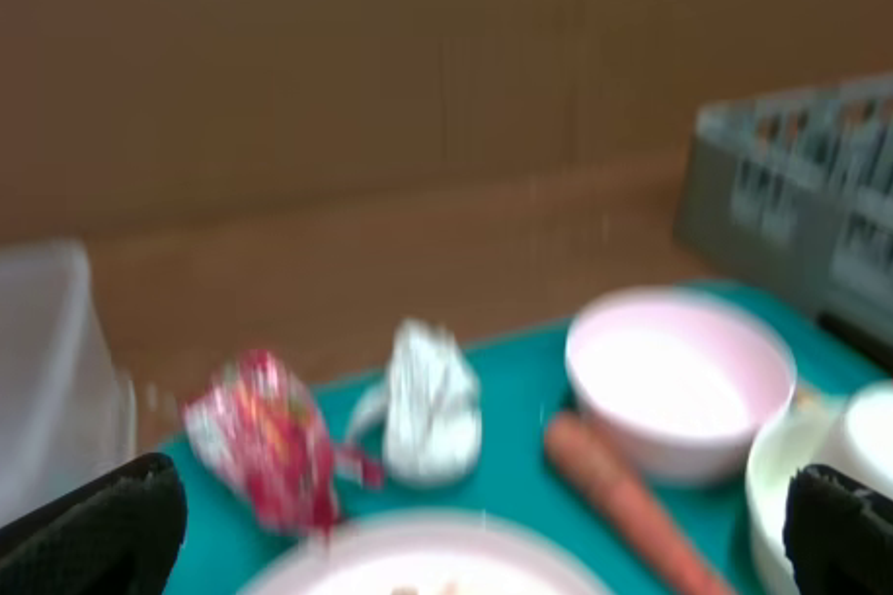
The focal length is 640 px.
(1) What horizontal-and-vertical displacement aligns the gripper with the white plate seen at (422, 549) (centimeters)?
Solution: 3.0 to the left; 17.2 down
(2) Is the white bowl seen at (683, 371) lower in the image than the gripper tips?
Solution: no
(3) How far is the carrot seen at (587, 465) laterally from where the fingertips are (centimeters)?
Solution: 5.0 to the right
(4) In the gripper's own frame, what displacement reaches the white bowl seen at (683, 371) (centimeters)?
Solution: 11.8 to the right; 15.3 down; 24.4 forward
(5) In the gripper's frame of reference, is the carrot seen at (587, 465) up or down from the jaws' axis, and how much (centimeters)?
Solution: 15.5 down
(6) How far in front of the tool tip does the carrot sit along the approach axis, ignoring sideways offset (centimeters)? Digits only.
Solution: 16.7
